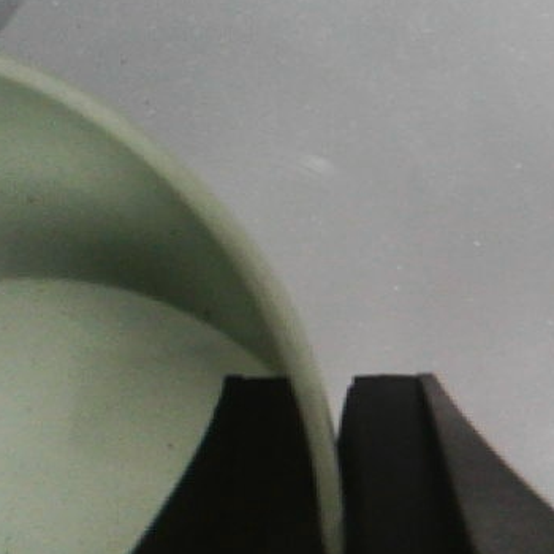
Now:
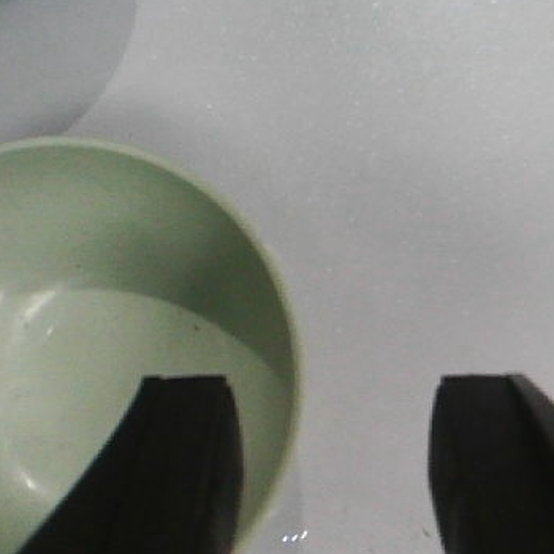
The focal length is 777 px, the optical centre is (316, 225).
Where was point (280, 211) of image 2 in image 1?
[288, 117]
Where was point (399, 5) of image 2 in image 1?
out of view
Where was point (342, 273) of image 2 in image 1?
[377, 190]
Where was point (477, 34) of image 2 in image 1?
out of view
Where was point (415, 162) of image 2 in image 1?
[463, 27]
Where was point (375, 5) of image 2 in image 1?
out of view
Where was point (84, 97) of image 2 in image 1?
out of view
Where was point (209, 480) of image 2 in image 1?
on the gripper
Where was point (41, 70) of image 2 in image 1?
out of view
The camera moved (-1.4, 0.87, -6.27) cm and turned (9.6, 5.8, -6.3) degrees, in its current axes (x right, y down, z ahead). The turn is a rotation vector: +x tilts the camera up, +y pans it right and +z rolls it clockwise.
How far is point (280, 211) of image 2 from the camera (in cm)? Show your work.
Match in image 1: (288, 117)
Lens distortion: small
Corrected for the turn = (288, 117) rotated by (-9.6, -5.8, 6.3) degrees = (214, 241)
Parallax in x = 214 − 280 = -66 px
Pixels from centre = 214 − 316 = -102 px
Depth = (focal length × move right − pixels from centre × move ahead) ÷ parallax = (777 × (-1.4) − (-102) × (-6.27)) ÷ (-66) = (-1087.8 − 639.54) ÷ (-66) = -1727.34 ÷ (-66) = 26.2 cm
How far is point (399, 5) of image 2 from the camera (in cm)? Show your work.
Match in image 1: out of view, so can't triangulate
Estimated depth ≈ 26.8 cm
